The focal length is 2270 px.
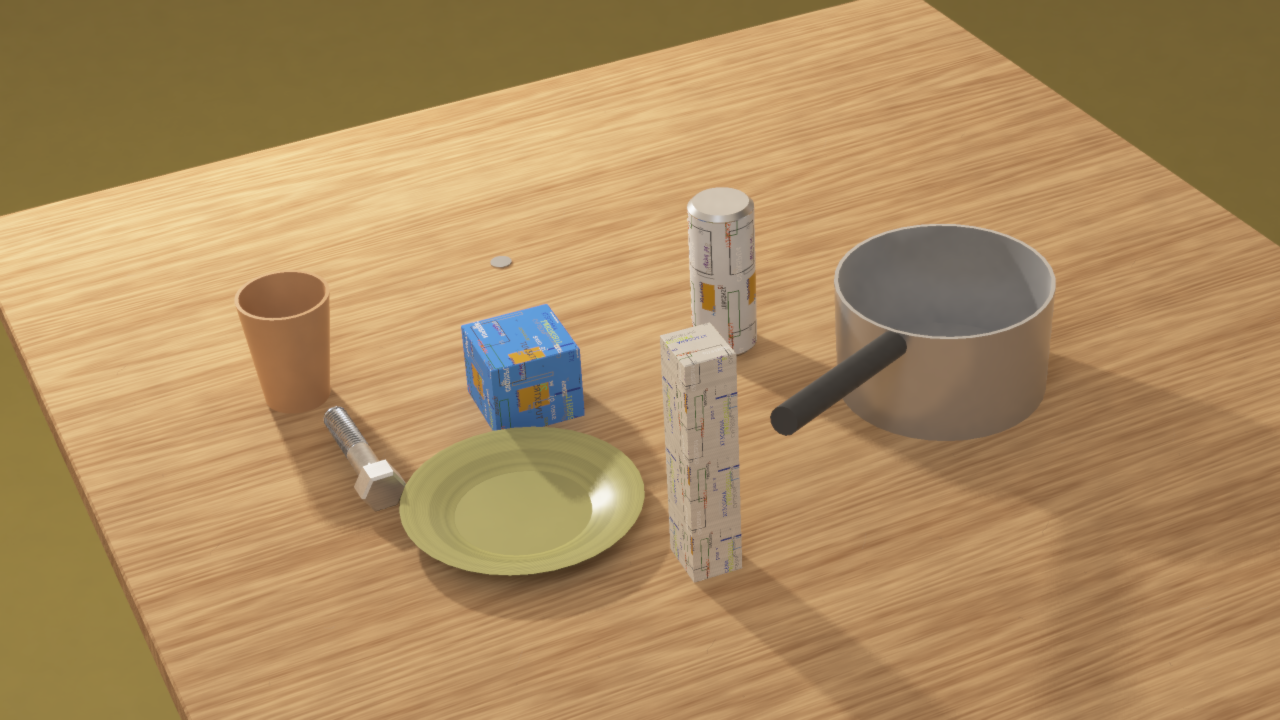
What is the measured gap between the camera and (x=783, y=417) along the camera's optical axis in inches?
61.76

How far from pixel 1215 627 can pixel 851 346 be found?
359 millimetres

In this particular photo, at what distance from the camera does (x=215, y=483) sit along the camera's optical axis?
5.694ft

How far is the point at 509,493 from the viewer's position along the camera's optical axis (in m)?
1.700

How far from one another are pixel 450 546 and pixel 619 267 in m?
0.416

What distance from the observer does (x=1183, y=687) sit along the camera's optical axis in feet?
4.902

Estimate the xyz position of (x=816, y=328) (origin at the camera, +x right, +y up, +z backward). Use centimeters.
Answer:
(14.6, 2.6, -187.7)

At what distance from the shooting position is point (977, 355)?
5.553ft

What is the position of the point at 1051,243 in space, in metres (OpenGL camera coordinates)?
(0.358, 0.101, -1.973)

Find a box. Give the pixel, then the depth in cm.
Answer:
(702,450), 154.8 cm

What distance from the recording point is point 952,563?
161.3 centimetres

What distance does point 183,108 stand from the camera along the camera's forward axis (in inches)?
161.72

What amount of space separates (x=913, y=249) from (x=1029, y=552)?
1.034 feet

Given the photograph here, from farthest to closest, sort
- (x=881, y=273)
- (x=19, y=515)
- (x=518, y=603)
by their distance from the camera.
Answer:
(x=19, y=515), (x=881, y=273), (x=518, y=603)

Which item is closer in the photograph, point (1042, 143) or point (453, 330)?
point (453, 330)

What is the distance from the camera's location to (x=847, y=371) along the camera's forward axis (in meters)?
1.628

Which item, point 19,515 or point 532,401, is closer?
point 532,401

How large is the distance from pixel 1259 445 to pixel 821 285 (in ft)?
1.325
